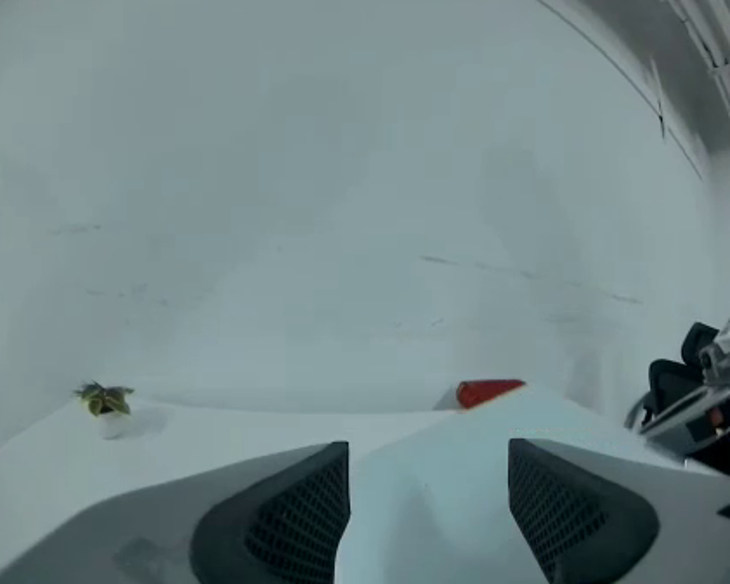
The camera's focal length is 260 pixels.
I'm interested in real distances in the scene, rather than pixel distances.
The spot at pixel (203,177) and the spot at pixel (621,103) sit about 146.1 cm from each other.
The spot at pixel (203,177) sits 44.1 cm from the camera.
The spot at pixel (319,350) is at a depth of 49.1 cm.
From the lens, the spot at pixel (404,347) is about 52.2 cm away.
